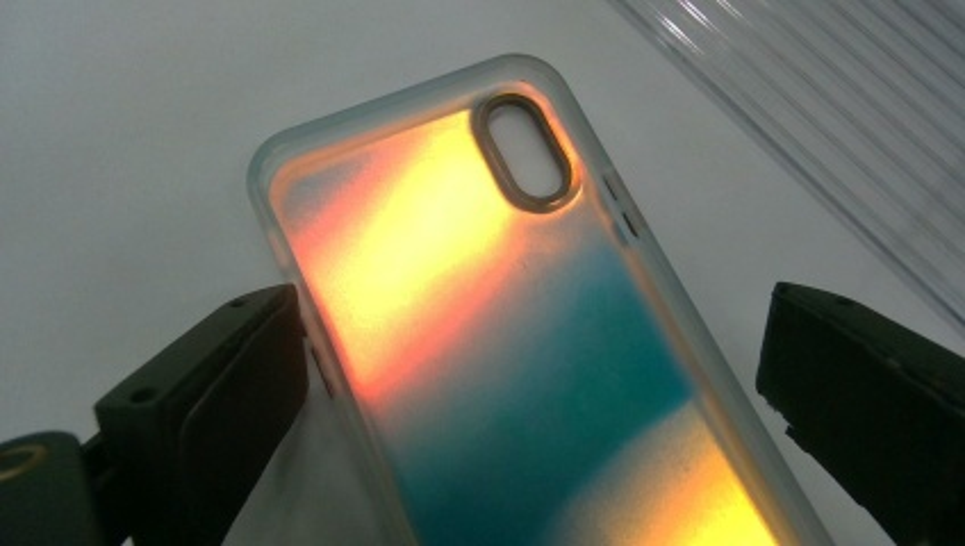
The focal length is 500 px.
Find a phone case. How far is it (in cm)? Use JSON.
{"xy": [513, 342], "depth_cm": 10.8}
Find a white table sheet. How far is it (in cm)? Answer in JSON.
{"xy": [124, 149], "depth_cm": 10.8}
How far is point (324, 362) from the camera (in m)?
0.101
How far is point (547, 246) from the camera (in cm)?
11.5
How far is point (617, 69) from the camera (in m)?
0.134
